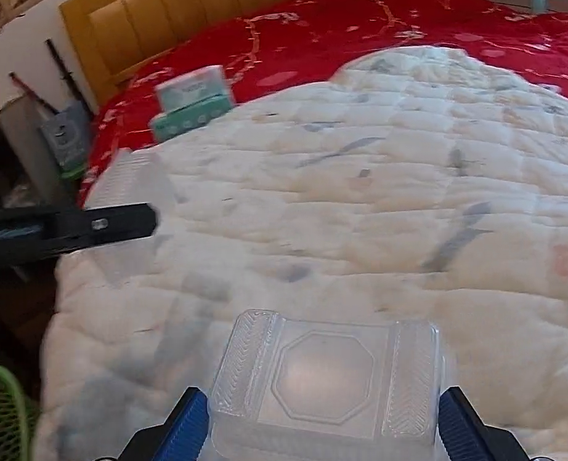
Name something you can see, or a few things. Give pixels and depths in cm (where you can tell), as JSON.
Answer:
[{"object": "tissue box", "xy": [194, 110], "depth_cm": 65.9}, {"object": "clear lid", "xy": [125, 178]}, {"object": "clear plastic food box", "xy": [328, 381]}]

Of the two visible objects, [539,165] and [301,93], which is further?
[301,93]

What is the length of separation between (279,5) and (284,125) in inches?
54.32

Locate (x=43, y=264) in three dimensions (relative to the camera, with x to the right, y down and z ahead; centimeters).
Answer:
(-119.7, 11.6, 160.7)

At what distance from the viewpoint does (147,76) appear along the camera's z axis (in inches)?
56.60

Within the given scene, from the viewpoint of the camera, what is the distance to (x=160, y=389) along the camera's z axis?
213 millimetres

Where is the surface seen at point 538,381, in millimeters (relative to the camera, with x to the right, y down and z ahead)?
(130, 73, 151)

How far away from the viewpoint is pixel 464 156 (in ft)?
1.149

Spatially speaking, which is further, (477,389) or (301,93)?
(301,93)

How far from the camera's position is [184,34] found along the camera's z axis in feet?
5.324

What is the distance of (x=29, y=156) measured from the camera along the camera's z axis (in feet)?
4.565

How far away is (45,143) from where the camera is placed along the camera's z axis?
1.599 metres

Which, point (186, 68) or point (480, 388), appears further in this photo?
point (186, 68)

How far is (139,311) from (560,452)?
0.966ft

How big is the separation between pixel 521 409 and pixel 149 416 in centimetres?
21.0

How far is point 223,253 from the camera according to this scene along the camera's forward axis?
32.1cm

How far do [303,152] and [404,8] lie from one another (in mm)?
1297

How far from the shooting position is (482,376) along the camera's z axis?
16.4 cm
